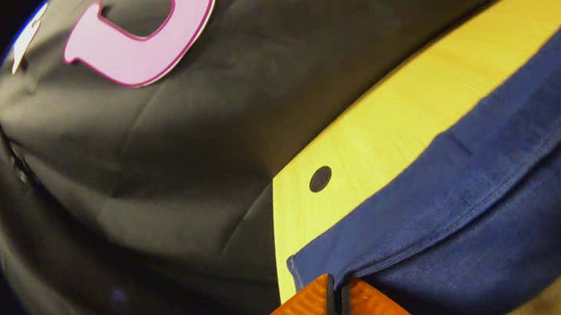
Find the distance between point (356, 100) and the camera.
0.531m.
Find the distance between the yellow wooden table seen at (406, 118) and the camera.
0.363m.
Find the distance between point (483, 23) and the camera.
0.327m.
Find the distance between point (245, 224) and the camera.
0.693m.
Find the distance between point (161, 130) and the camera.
0.492m.
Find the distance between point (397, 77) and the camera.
0.457m.
